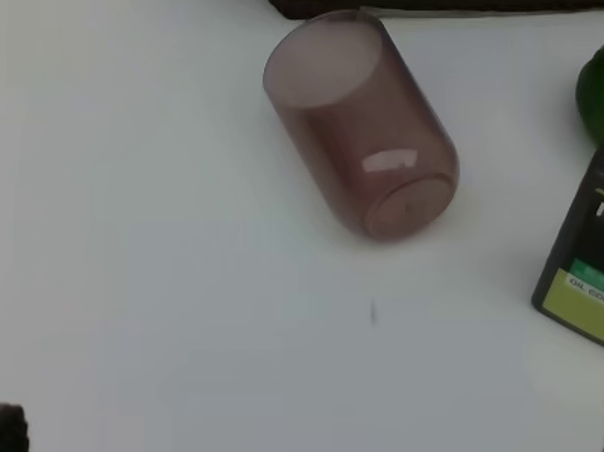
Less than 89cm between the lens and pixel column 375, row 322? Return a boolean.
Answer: True
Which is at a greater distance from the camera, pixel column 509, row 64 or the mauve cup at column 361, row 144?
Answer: pixel column 509, row 64
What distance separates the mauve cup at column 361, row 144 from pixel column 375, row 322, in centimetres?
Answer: 8.1
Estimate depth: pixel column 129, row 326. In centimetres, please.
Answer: 41.5
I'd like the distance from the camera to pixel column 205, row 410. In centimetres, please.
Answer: 39.3
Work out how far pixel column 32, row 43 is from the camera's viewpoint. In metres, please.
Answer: 0.513
